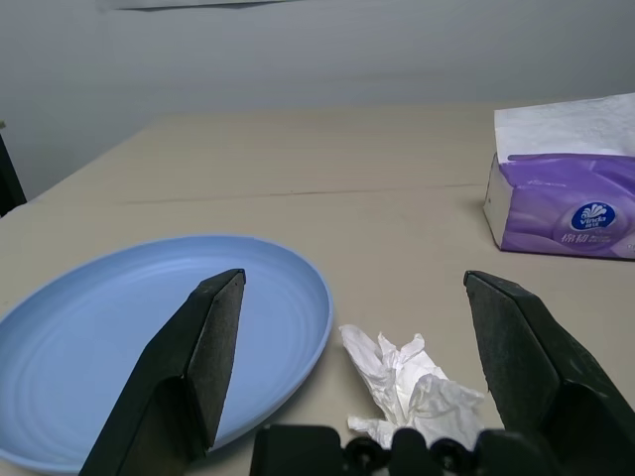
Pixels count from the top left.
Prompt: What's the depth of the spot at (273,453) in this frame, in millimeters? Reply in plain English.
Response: In camera coordinates, the spot at (273,453) has a depth of 57 mm.

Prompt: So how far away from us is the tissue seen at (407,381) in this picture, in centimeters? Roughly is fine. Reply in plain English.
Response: The camera sees the tissue seen at (407,381) at a depth of 18 cm.

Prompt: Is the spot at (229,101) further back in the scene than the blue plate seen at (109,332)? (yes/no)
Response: Yes.

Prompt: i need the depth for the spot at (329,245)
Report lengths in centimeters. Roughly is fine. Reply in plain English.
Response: The depth of the spot at (329,245) is 35 cm.

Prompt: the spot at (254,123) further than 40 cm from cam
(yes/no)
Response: Yes.

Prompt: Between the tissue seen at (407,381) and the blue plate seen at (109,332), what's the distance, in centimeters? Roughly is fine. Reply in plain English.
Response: The direct distance between the tissue seen at (407,381) and the blue plate seen at (109,332) works out to 18 cm.

